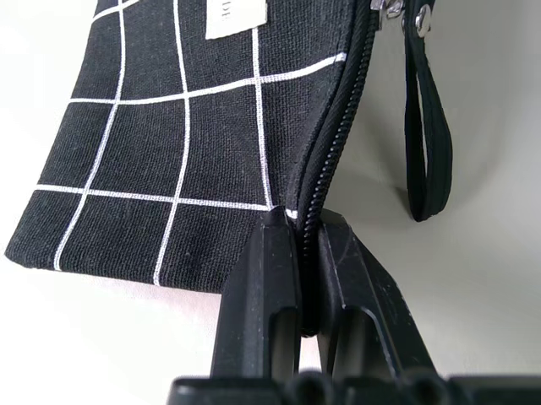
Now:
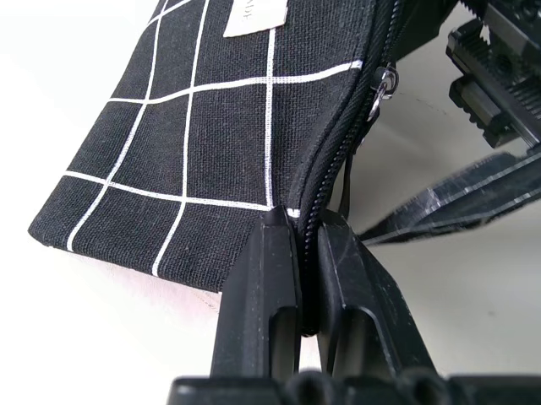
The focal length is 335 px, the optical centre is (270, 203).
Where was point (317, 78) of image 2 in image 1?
moved
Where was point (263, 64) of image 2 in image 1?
moved
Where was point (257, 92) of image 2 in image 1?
moved
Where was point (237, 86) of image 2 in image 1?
moved
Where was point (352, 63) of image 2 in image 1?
moved
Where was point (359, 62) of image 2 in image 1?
moved
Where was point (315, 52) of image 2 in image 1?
moved
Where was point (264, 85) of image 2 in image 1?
moved
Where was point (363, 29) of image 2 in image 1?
moved
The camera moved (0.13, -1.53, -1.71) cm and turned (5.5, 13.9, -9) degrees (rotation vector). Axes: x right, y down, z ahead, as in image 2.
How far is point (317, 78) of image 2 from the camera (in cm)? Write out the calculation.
In image 1: it moved, so can't triangulate
Depth by eye ≈ 10.3 cm
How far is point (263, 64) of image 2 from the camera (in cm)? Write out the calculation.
In image 1: it moved, so can't triangulate
Depth by eye ≈ 11.7 cm
